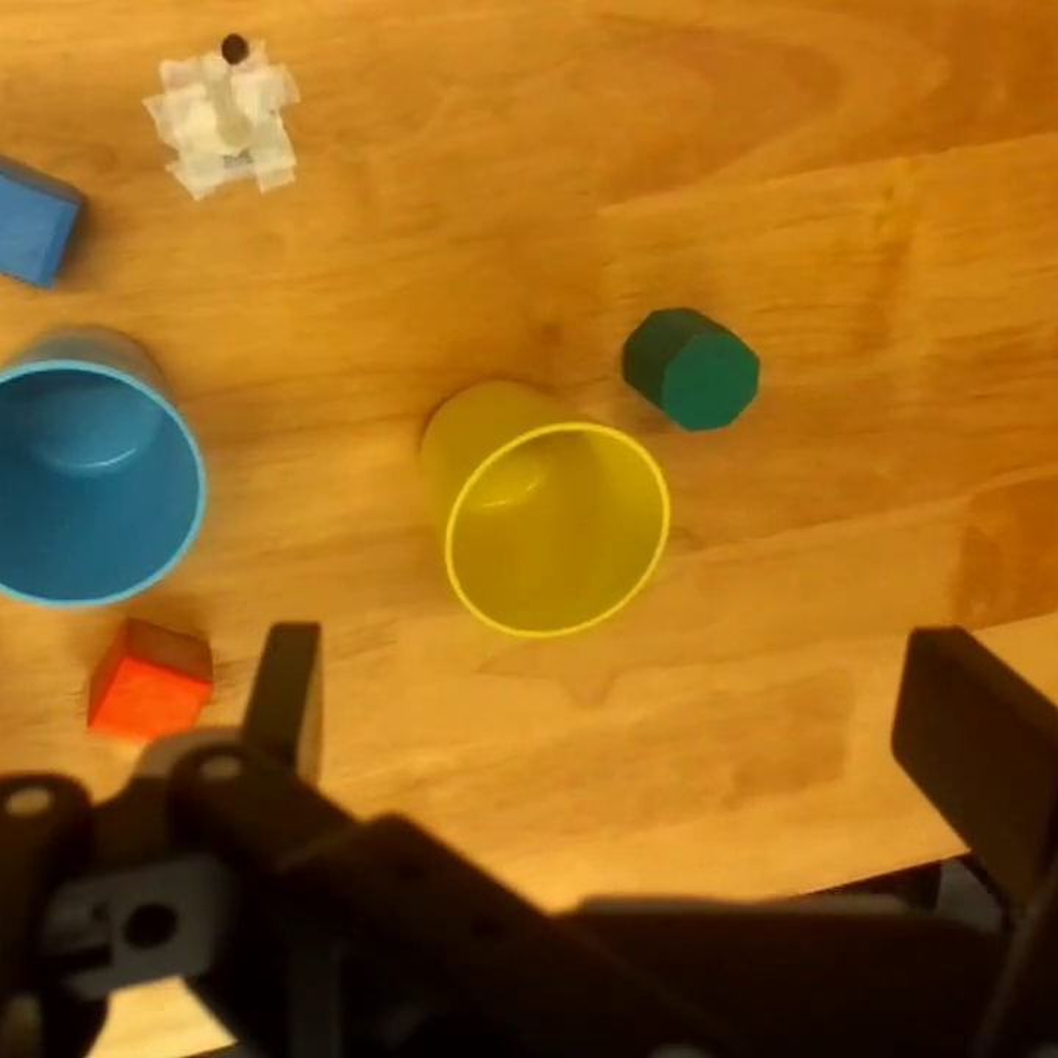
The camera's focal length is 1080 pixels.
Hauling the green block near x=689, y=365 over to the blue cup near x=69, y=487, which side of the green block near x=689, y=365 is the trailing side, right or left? Right
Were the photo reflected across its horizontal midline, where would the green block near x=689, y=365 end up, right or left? Right
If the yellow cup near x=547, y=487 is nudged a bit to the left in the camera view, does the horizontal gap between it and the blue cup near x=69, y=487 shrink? Yes
